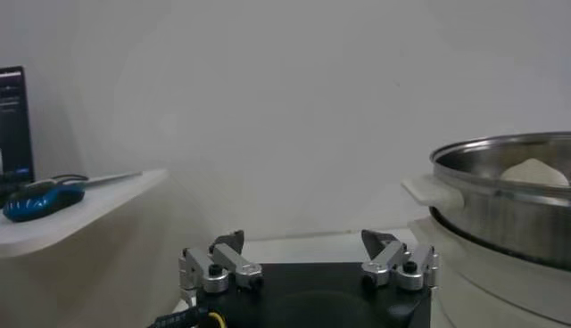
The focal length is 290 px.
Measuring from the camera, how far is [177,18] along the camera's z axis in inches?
24.89

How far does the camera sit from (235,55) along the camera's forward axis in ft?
2.093

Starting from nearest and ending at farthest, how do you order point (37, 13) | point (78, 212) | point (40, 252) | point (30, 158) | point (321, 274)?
1. point (321, 274)
2. point (78, 212)
3. point (30, 158)
4. point (37, 13)
5. point (40, 252)

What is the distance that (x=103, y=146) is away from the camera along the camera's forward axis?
697 mm

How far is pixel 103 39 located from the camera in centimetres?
65.1

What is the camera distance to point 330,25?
0.613 m

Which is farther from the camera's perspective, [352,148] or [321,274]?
[352,148]

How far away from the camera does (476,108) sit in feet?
2.035

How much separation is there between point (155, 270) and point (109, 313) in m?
0.196

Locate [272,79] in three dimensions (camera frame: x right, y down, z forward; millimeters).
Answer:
(-34, -190, 642)

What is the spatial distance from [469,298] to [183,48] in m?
0.676

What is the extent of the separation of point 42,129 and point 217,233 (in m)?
0.488

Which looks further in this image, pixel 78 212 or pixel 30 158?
pixel 30 158

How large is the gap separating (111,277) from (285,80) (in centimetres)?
67.8

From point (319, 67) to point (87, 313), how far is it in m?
0.884

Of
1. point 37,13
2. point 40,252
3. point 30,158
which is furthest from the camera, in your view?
point 40,252

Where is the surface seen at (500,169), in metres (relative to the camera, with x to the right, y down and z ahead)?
(0.329, 0.005, 0.449)

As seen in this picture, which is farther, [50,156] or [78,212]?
[50,156]

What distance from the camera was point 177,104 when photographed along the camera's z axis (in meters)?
0.667

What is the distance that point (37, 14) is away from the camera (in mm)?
651

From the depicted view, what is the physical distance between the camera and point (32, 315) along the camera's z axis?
80.4 centimetres

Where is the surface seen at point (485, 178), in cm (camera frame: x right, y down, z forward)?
(18.8, 1.1, 27.6)

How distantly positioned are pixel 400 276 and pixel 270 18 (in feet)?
1.978
